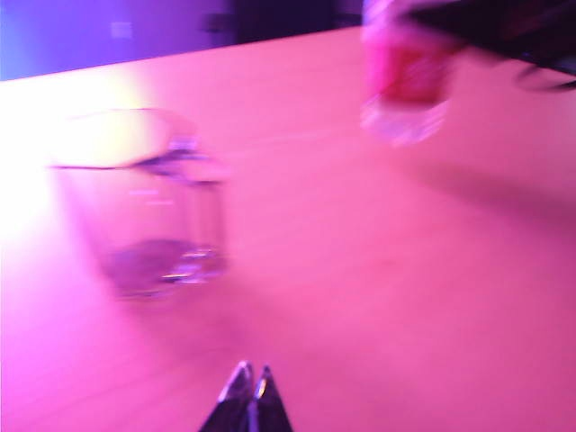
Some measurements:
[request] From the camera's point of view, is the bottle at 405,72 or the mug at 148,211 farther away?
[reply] The bottle
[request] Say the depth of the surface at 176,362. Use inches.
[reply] 9.1 in
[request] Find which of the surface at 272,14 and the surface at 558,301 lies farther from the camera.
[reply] The surface at 272,14
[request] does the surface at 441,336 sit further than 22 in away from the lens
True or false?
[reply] False
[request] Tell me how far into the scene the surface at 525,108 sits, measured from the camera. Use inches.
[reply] 21.5 in
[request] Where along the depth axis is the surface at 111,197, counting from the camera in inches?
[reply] 8.5 in
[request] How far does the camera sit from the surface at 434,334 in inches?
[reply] 9.9 in
